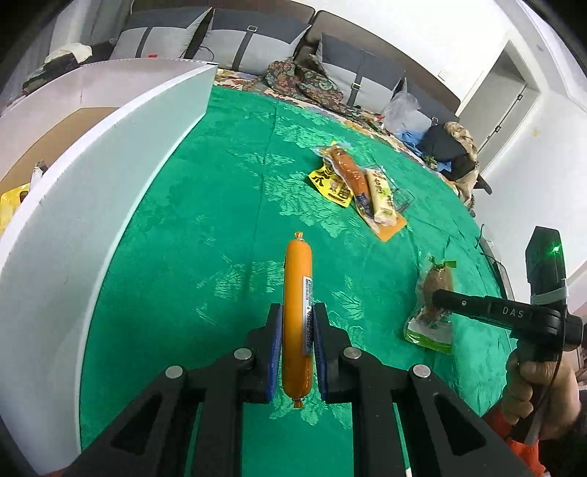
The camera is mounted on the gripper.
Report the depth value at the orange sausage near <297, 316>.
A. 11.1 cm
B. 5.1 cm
A
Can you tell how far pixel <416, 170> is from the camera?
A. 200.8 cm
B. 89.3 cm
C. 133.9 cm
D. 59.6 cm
D
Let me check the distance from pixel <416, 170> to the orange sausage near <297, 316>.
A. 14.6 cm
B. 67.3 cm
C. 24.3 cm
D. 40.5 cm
B
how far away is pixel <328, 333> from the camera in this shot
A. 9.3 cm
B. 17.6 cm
A
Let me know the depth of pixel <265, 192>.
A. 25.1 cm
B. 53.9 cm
A
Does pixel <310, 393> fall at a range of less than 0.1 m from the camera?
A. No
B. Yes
A
